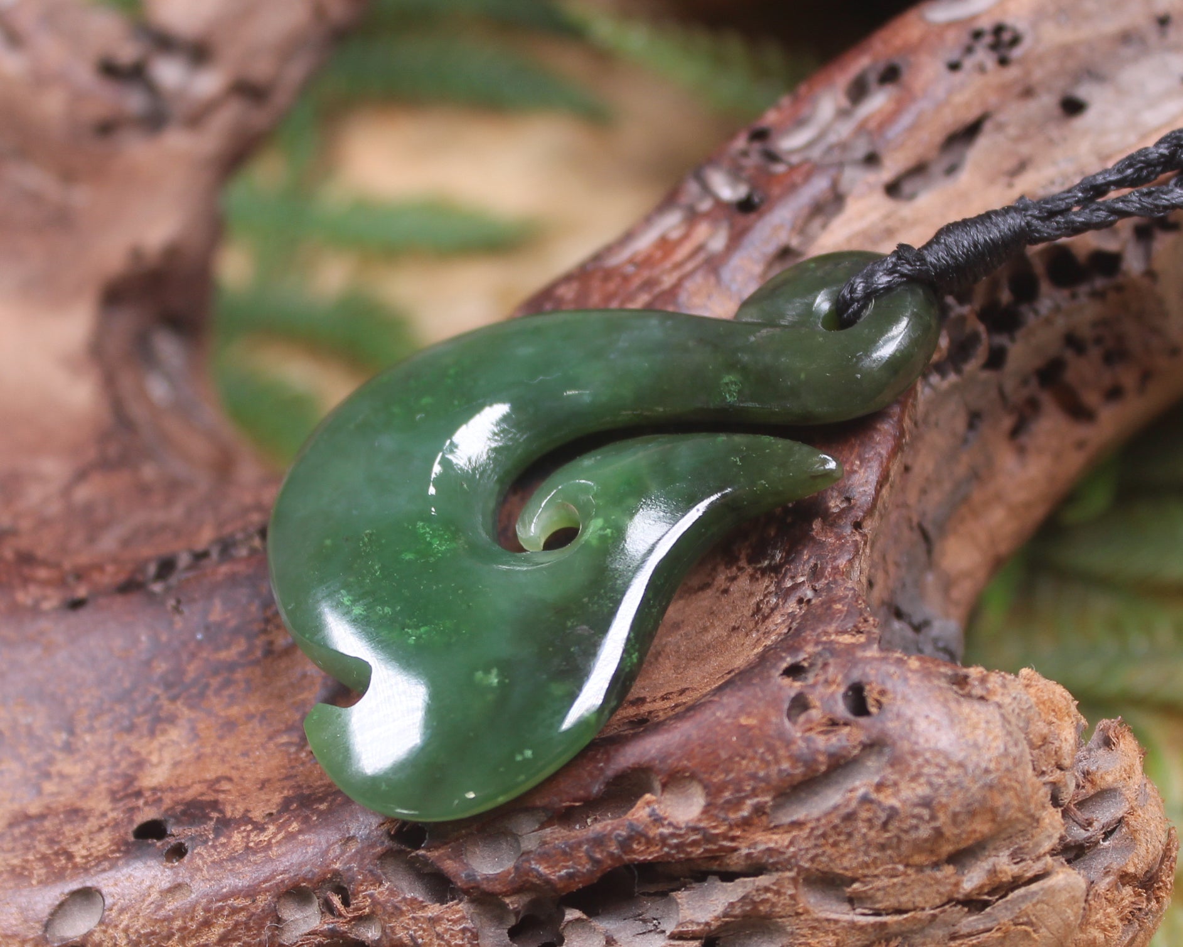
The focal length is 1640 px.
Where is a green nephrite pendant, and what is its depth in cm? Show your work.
Position in the image: (628, 500)
Edge pixels: (307, 722), (870, 258)
Size in the image = √((870 - 307)² + (722 - 258)²) = 730 px
Actual size ≈ 4.3 cm
Depth = focal length × actual size / size in the image = 1640 × 4.3 / 730 = 9.7 cm
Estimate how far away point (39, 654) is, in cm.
10.6
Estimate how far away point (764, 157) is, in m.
0.113
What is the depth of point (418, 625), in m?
0.095
